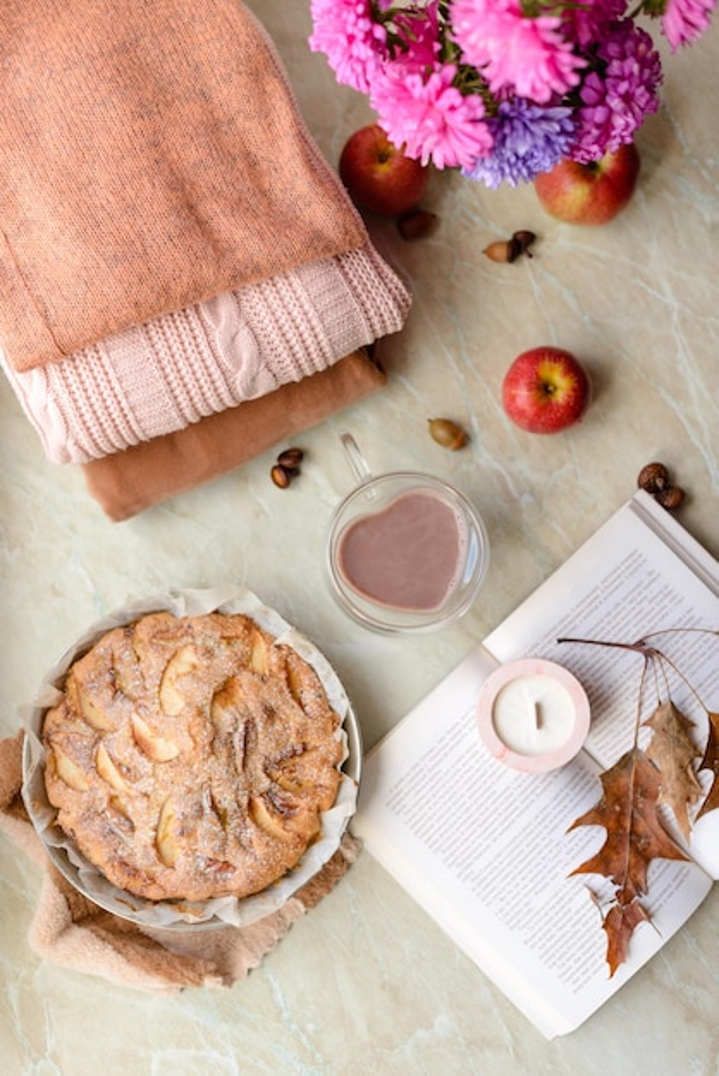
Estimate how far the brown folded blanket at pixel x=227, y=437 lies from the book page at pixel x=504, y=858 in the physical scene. Measured point to point, the book page at pixel x=504, y=858 and the brown folded blanket at pixel x=227, y=437 are 34.3 centimeters apart.
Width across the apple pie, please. The true width of the apple pie is 19.5 centimeters.
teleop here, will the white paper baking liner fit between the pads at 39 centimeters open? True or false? true
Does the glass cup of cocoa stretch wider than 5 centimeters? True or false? true
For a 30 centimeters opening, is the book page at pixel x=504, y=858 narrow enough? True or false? true
